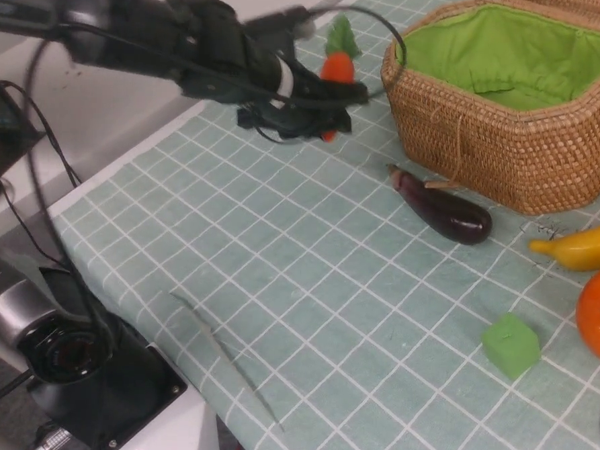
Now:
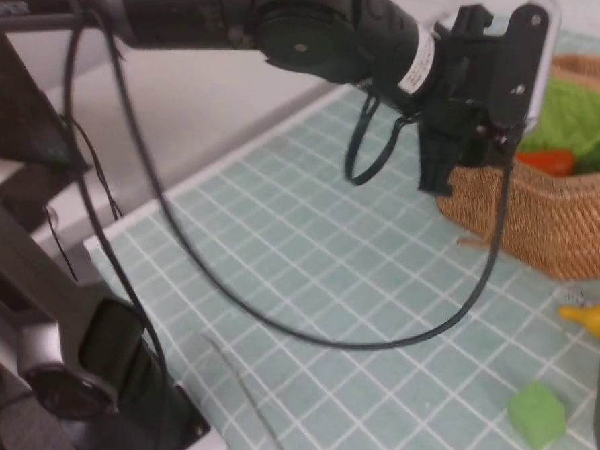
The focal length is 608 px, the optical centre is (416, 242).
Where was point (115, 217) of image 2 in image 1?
[74, 183]
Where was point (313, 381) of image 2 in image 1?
[289, 330]
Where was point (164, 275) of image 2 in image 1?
[129, 237]
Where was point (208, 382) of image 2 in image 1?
[181, 340]
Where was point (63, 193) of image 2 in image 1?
[15, 164]
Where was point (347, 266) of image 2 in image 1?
[316, 216]
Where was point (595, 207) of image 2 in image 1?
[561, 139]
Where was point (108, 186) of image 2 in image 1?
[63, 153]
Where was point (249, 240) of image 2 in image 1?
[214, 196]
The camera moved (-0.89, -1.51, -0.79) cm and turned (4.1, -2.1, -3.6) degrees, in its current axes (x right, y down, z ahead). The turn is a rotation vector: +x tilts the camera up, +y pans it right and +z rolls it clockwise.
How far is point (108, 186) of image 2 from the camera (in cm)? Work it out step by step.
In image 1: (63, 153)
Lens distortion: small
Corrected for the turn = (63, 153) rotated by (-4.1, 2.1, 3.6) degrees = (100, 178)
Disparity in x = 100 - 108 = -8 px, too small to triangulate
Estimated depth ~ 104.2 cm
